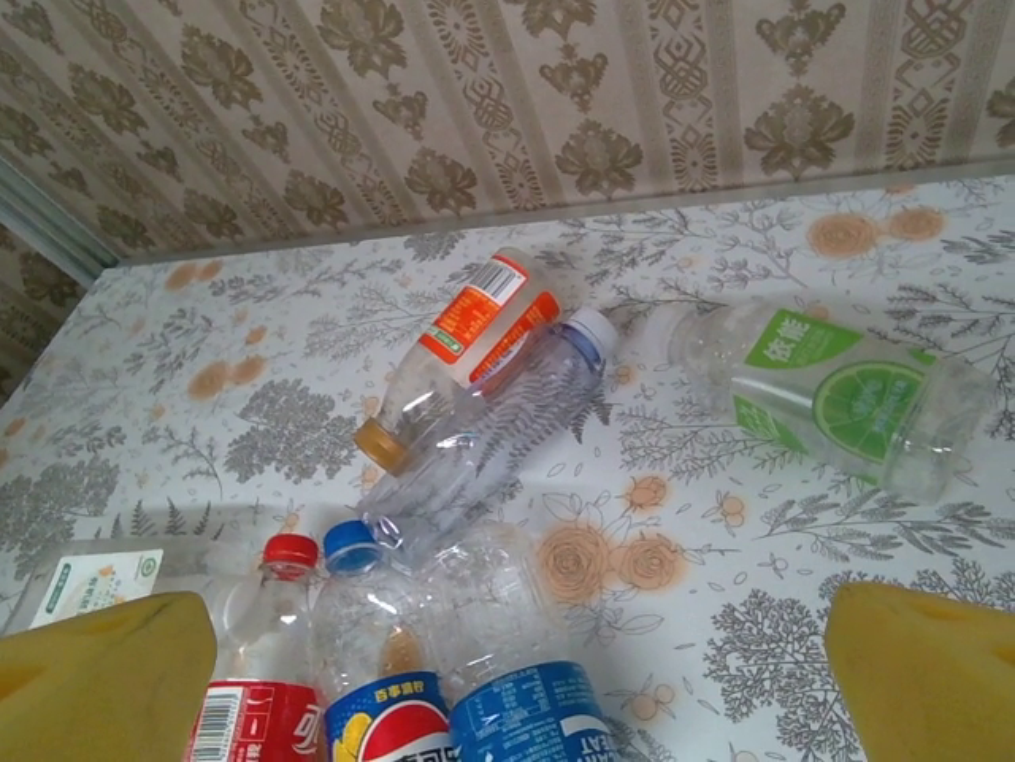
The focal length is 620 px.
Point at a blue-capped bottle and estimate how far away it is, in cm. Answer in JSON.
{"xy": [386, 715], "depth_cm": 26.2}
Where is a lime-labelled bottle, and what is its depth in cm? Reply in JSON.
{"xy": [885, 411], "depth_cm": 26.4}
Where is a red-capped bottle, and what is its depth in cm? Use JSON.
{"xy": [259, 713], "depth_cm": 28.5}
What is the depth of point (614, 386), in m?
0.386
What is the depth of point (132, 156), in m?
0.604
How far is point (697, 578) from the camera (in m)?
0.306
